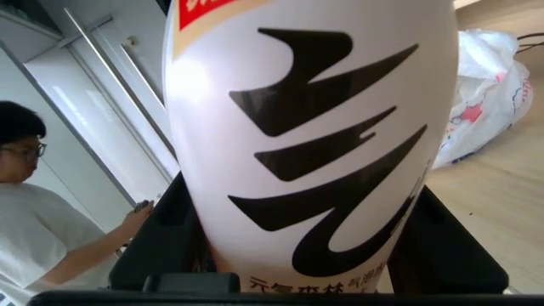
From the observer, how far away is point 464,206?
33.3cm

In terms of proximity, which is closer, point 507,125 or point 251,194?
point 251,194

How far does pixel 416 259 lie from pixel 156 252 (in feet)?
0.227

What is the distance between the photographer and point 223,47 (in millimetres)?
51

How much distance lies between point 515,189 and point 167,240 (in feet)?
1.269

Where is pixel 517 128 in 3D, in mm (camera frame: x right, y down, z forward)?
(352, -34, 393)

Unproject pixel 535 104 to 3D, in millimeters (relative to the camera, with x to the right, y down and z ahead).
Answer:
(399, -72, 416)

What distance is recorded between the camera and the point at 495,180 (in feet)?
1.112

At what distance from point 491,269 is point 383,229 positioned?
27 millimetres

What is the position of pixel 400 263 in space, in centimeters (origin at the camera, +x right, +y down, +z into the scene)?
(3.9, 3.4, 8.4)

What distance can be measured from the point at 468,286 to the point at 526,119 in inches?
18.72

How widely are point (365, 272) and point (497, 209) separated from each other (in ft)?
1.050

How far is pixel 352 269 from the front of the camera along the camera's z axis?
0.243 ft

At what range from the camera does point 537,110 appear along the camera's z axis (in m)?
0.405

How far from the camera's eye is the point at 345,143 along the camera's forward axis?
0.056 meters

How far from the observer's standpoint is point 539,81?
1.519 feet

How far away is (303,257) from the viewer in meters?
0.070

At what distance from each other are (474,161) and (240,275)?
1.404 feet

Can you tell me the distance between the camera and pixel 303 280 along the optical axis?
0.074 meters

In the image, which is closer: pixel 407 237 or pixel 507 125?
pixel 407 237
